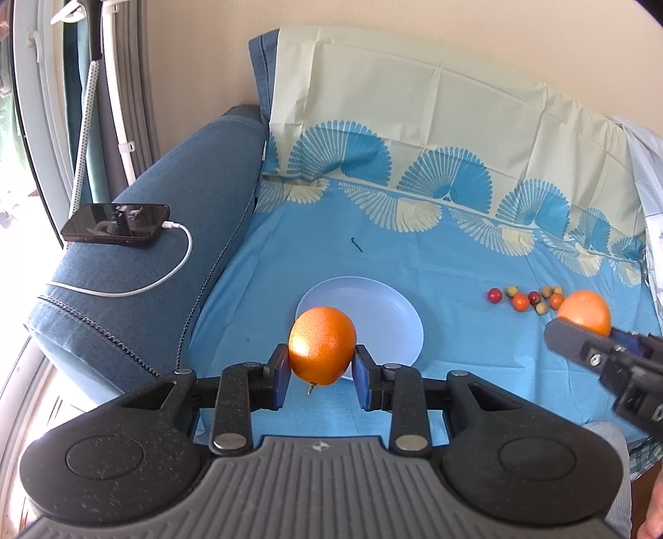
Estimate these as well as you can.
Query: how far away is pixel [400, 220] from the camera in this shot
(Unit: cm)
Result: 68.6 cm
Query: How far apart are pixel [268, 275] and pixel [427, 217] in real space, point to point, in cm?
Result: 41.5 cm
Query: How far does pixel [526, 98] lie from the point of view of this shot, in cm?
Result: 57.3 cm
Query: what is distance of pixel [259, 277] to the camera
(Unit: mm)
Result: 523 mm
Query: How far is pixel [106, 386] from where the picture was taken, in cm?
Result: 25.2 cm
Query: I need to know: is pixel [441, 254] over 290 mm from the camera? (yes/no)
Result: yes
